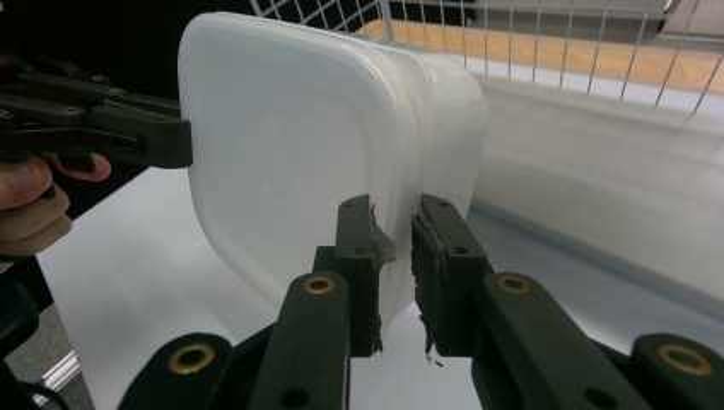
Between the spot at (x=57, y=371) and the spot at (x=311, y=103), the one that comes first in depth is the spot at (x=311, y=103).
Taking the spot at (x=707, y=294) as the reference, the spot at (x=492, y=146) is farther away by 117 millimetres.
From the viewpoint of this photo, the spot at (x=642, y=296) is 224 millimetres away.
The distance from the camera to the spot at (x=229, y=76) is 152 millimetres.
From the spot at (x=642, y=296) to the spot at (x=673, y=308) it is 15 millimetres.
